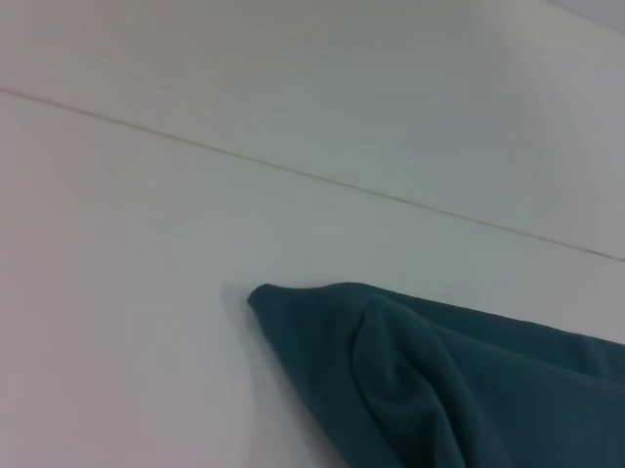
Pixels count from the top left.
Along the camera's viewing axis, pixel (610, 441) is 10.8 in out.
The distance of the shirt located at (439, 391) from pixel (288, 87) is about 9.5 in.
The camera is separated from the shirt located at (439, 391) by 10.0 in.
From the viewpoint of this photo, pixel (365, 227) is 13.0 in away.
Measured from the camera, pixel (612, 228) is 17.6 in away.
